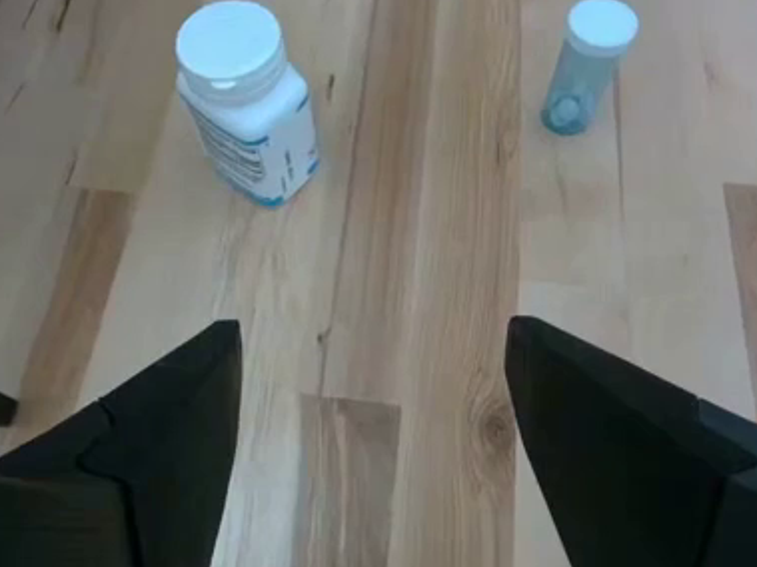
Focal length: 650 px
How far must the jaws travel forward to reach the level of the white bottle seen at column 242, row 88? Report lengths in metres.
Close to 0.140 metres.
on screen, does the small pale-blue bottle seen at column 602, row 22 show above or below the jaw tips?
The small pale-blue bottle seen at column 602, row 22 appears above the jaw tips in the photo.
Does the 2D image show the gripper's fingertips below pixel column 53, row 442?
No.
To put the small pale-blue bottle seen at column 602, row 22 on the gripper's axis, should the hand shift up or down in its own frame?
You'd move up.
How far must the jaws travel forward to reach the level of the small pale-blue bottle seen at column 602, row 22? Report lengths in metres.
Close to 0.169 metres.
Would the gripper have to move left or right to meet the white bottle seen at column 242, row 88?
Left, judging by the image.
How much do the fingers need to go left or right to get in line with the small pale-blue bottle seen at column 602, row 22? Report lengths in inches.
Close to 4.0 inches to the right.
